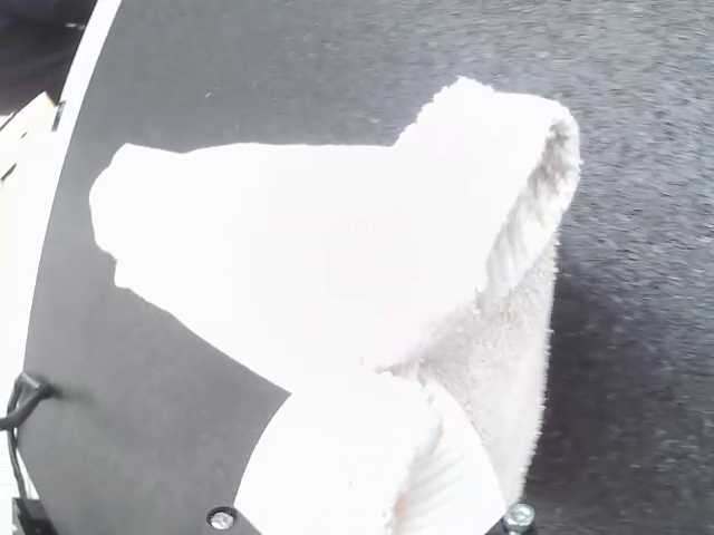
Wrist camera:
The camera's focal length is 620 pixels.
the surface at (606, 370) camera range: 17.4 cm
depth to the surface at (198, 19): 41.2 cm
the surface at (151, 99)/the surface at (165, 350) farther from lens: The surface at (151, 99)
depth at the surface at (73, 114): 64.6 cm
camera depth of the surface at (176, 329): 35.1 cm
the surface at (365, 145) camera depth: 26.1 cm
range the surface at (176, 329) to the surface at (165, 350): 1.8 cm
